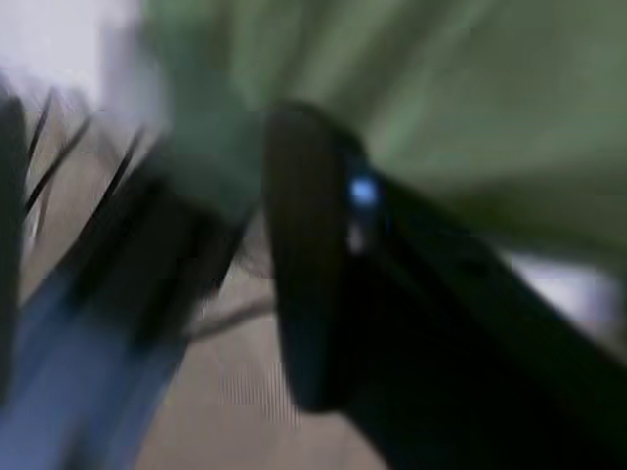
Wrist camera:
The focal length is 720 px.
(1) Camera-to-point at (517, 199) range?
Solution: Around 8.7 in.
(2) Report the depth value at the point at (245, 60).
Solution: Around 8.1 in.
(3) i need the depth for the point at (410, 291)
Solution: About 3.3 in.
(4) What depth does the camera see the point at (467, 126) at?
Solution: The point at (467, 126) sits about 8.2 in away.
(5) Tell me how far into the scene the point at (608, 176) sits, measured from the camera.
Solution: 8.5 in.
